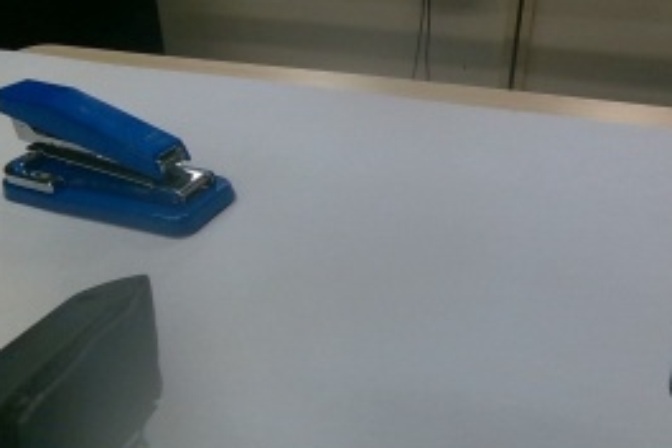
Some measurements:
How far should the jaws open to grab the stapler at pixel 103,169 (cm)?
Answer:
The stapler at pixel 103,169 is approximately 5.8 cm in width.
